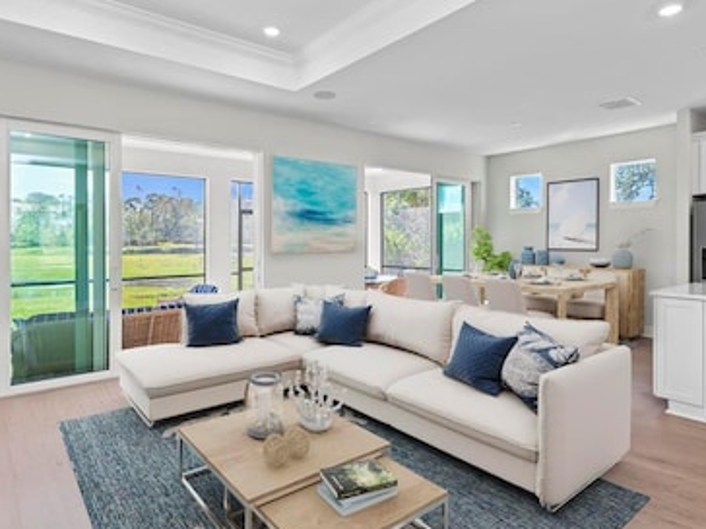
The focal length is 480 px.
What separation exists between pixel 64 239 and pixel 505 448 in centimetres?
385

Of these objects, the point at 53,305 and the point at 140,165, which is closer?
the point at 53,305

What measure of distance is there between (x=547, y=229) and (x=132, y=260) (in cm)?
601

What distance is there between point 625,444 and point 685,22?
268 centimetres

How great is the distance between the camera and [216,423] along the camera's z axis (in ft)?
8.28

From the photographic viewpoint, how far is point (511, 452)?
92.7 inches

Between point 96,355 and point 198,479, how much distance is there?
91.2 inches

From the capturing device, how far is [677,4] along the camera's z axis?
273 cm

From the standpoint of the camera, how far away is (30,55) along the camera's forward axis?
3.66m

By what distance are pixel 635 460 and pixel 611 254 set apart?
166 inches

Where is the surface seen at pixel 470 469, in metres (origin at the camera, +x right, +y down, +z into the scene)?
(0.66, 1.13, 2.69)

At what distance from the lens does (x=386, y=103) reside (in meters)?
4.85

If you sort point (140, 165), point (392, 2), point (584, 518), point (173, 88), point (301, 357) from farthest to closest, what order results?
point (140, 165)
point (173, 88)
point (301, 357)
point (392, 2)
point (584, 518)

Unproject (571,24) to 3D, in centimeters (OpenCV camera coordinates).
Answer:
(143, -158, 300)

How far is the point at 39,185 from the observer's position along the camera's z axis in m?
4.04

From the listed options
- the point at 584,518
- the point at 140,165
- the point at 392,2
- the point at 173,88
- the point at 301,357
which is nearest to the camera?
the point at 584,518

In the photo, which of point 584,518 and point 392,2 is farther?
point 392,2

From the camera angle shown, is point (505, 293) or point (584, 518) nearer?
point (584, 518)

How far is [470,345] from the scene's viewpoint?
2.87 metres

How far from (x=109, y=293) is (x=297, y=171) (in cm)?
233

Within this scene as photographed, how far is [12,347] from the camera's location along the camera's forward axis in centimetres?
398

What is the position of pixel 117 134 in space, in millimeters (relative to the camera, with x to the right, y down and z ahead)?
(-2111, -1182, 4310)

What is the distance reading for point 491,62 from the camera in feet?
12.2
